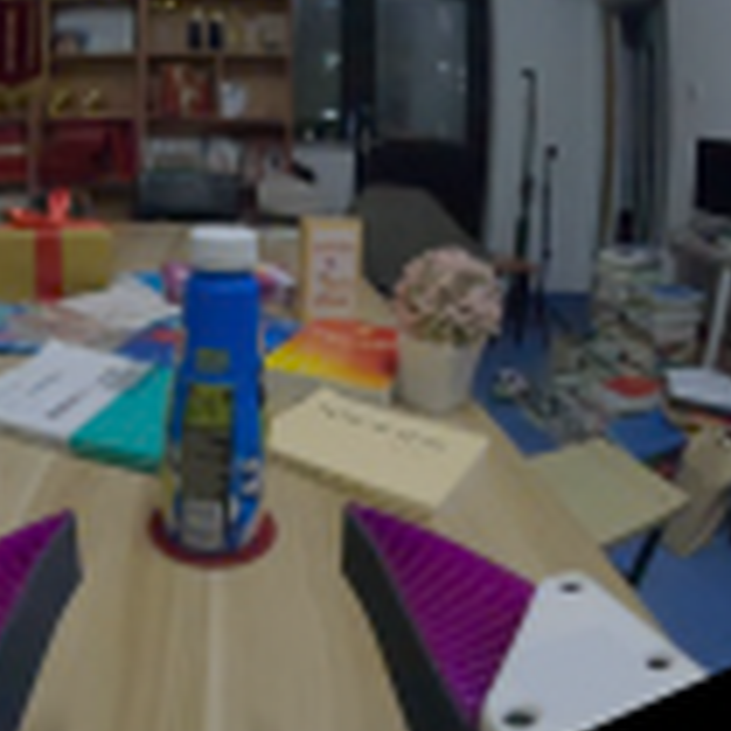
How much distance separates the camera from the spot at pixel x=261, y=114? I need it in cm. 313.6
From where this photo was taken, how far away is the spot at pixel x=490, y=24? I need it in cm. 332.3
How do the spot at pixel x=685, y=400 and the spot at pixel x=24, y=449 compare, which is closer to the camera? spot at pixel x=24, y=449
